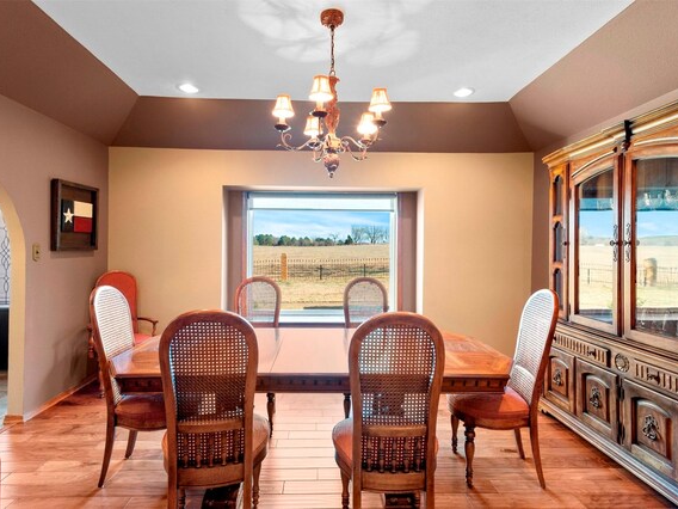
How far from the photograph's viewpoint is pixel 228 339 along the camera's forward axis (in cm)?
150

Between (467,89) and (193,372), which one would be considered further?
(467,89)

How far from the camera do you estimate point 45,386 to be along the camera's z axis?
3004 mm

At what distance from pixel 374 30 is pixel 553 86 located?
61.4 inches

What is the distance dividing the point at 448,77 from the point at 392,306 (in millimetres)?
2427

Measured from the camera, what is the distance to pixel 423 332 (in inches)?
58.3

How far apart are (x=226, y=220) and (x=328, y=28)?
2.39 m

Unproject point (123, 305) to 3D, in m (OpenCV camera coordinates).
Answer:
(-1.33, 0.31, 2.32)

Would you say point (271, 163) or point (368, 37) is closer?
point (368, 37)

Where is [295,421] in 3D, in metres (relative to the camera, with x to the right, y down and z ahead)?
(-0.34, 1.29, 2.93)

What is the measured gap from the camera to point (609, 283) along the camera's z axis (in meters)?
2.43

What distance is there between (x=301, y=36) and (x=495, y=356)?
2.27m

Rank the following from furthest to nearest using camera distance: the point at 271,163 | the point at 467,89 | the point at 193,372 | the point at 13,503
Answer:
the point at 271,163 → the point at 467,89 → the point at 13,503 → the point at 193,372

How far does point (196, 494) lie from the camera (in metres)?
2.06

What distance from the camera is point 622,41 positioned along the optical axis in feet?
7.58

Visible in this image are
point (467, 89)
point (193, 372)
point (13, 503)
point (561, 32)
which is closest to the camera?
point (193, 372)

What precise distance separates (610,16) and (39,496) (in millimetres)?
4135

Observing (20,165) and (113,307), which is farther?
(20,165)

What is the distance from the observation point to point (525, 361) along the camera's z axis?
2.25 metres

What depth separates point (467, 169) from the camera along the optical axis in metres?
3.93

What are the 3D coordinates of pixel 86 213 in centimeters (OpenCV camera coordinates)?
(-231, -38, 343)

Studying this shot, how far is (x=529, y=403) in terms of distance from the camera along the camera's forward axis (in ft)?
6.94

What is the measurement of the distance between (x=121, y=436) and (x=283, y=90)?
2918mm
